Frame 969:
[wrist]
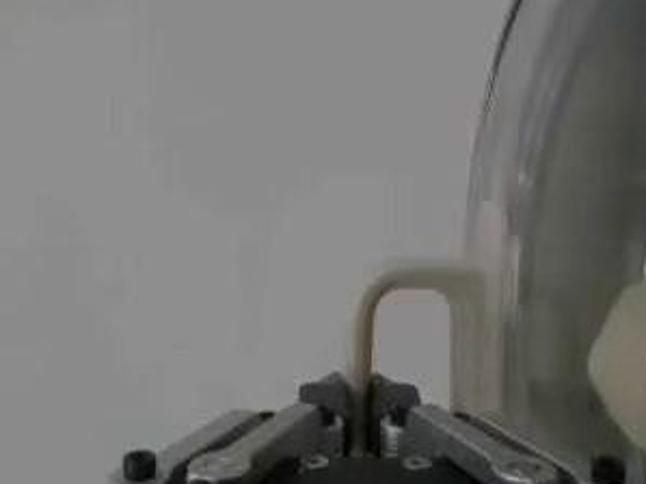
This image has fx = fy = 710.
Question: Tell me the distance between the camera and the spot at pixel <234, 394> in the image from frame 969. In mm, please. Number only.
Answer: 525

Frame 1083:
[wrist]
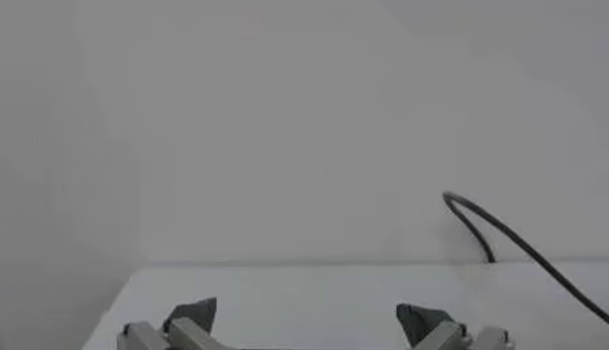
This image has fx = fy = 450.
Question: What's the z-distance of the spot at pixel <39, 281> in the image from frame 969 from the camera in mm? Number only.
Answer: 515

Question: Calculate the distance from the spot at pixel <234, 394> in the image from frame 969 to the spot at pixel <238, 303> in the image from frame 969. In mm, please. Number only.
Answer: 67

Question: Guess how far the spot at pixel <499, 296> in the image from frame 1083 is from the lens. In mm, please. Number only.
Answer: 513

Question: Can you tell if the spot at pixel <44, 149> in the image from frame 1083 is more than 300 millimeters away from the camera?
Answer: yes

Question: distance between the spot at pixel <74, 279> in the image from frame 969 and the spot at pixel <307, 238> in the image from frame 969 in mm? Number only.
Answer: 173

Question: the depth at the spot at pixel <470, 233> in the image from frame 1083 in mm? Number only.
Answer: 578

